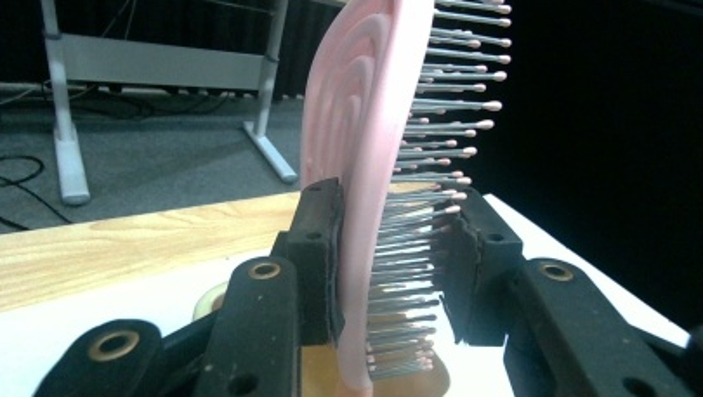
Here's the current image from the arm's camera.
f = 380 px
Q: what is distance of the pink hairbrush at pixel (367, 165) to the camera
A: Around 3.0 inches.
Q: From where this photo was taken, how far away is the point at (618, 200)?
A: It's 37.8 inches away.
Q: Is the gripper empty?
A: No, it is holding a pink hairbrush.
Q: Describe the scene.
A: A black robotic gripper holds a pink hairbrush upright, with its thin bristles pointing to the right. Below it is a white surface beside a light wood-grain one. In the background are pale metal furniture legs on a grey floor, with dark cables and a black backdrop.
